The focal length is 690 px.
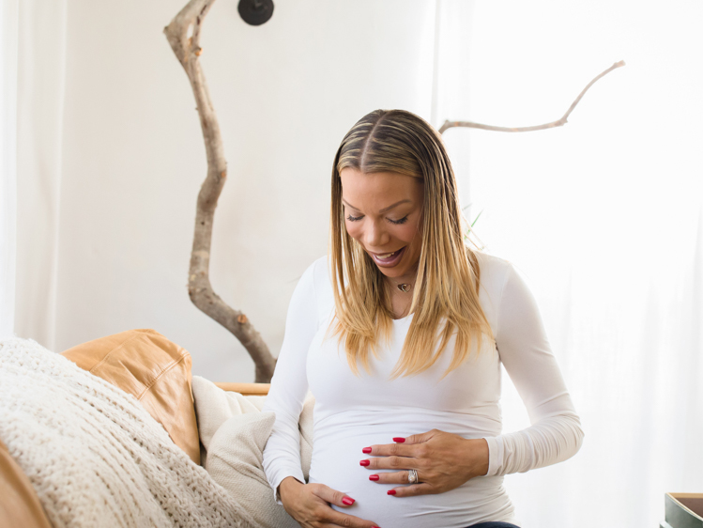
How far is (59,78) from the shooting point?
7.78 ft

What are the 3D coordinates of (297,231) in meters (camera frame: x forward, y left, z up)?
(2.41, 0.19, 0.11)

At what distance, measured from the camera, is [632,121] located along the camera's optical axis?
2.34 m

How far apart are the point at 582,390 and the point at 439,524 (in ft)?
4.35

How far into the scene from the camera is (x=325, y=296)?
1414mm

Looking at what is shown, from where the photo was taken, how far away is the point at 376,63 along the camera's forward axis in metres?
2.40

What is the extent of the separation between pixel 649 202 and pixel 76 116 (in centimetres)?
198

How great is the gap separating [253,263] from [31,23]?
3.32ft

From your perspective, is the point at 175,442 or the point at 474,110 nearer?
the point at 175,442

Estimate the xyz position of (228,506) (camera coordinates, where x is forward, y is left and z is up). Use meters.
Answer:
(1.26, 0.22, -0.43)

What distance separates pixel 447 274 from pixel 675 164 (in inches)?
57.6

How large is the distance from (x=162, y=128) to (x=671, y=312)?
185 centimetres

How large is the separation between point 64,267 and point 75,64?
0.69 metres

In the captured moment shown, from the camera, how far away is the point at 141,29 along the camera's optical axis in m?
2.40

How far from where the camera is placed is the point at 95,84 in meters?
2.40

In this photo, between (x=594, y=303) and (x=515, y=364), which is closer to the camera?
(x=515, y=364)

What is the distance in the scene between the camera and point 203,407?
59.2 inches

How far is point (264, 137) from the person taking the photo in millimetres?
2406

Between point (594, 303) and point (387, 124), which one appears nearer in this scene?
point (387, 124)

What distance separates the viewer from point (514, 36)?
7.69 ft

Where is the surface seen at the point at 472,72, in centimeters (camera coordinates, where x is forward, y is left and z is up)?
(234, -41, 65)
